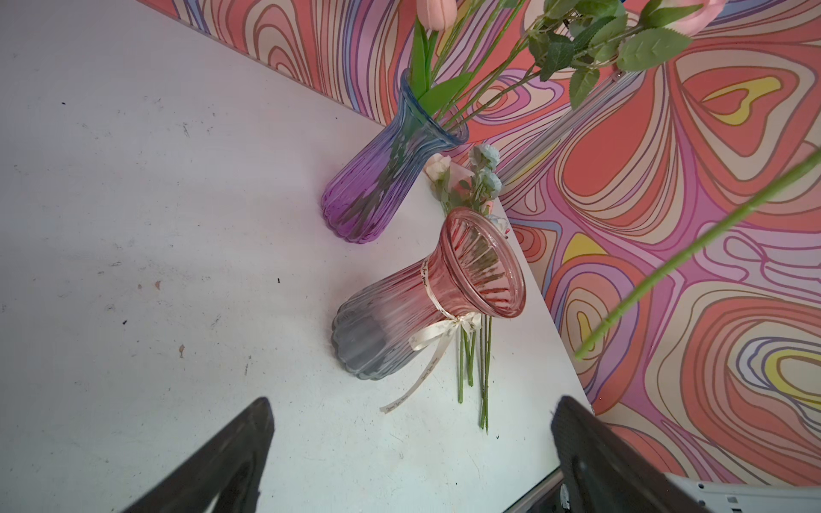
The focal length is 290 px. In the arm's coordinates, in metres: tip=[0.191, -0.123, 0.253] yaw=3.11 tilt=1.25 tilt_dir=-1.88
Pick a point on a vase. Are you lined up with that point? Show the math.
Vase: at (363, 196)
Where the gripper would land if it went straight down: (225, 473)
Offset right in the image ≈ 0.047 m
Offset up in the image ≈ 0.280 m
Image right, in the arm's axes = (cos(yaw), sin(yaw)) = (cos(3.11), sin(3.11)) = (-1.000, 0.032)
Image up, in the arm's axes = (-sin(yaw), cos(yaw)) = (-0.032, -1.000)
Move = offset right × image right + offset up × image up = 0.047 × (-1.000, 0.032) + 0.280 × (-0.032, -1.000) = (-0.056, -0.278) m
Target = tip + move = (0.191, -0.123) + (-0.056, -0.278) = (0.135, -0.401) m
Length of the move = √((-0.056)² + (-0.278)²) = 0.284 m
Lined up (within 0.02 m)? 0.284 ≥ 0.02, so no
